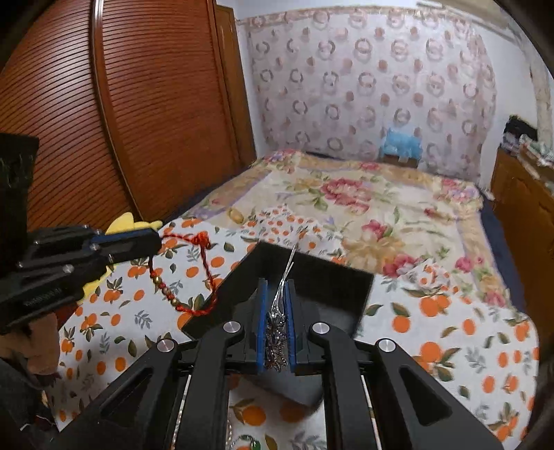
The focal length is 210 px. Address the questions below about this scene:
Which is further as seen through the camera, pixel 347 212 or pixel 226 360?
pixel 347 212

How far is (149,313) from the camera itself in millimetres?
237

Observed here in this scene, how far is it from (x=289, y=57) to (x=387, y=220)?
5.738 ft

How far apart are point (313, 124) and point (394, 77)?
91.8 cm

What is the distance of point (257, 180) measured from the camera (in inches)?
42.95

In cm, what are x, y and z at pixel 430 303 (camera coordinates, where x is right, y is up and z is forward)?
(17.7, -8.0, 18.9)

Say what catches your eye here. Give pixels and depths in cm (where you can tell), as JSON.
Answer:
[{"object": "black box", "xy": [331, 280], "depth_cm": 20.3}, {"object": "red cord bracelet", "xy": [179, 273]}, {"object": "silver hairpin", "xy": [277, 325], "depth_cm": 11.4}]

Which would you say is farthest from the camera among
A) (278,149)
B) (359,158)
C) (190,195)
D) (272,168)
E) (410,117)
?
(278,149)

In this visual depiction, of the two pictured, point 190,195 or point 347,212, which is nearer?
point 347,212

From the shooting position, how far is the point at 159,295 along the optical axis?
26.1cm

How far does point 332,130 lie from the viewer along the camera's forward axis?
69.84 inches

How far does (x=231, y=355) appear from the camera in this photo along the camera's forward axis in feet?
0.224

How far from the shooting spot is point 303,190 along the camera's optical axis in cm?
102.8

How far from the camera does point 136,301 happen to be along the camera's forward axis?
255 mm

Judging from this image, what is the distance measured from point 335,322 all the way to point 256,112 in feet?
7.374

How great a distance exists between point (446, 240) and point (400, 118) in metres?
1.348

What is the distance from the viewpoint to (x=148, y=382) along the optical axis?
0.162 ft

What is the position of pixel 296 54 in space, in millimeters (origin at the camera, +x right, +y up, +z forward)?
(183, 1624, 1423)
